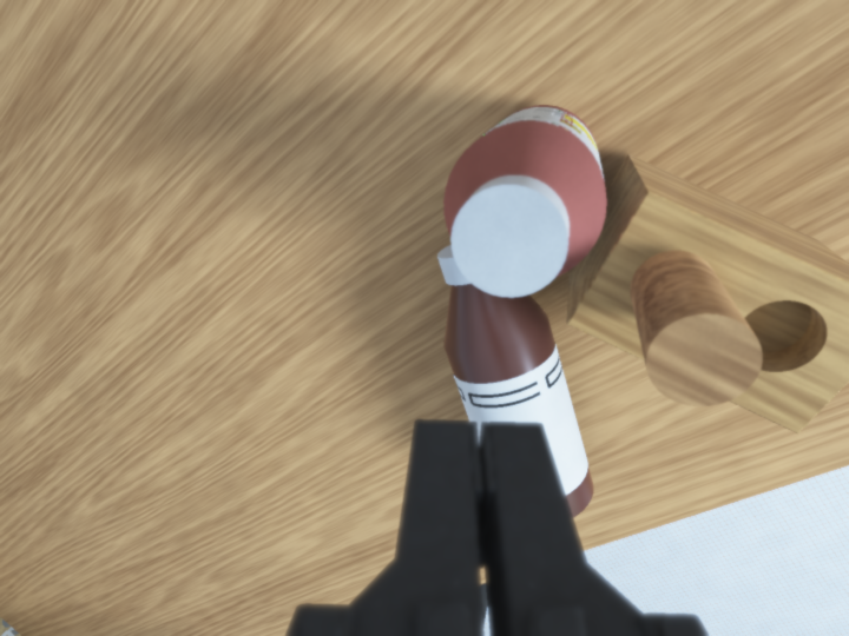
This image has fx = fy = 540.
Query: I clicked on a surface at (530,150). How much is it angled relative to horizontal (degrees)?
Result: 63
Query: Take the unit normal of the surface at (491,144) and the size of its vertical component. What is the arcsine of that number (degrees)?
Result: 27
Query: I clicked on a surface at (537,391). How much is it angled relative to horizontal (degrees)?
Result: 38
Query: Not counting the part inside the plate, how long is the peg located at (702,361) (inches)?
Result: 2.0
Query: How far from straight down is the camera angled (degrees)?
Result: 29
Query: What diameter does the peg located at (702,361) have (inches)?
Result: 1.0
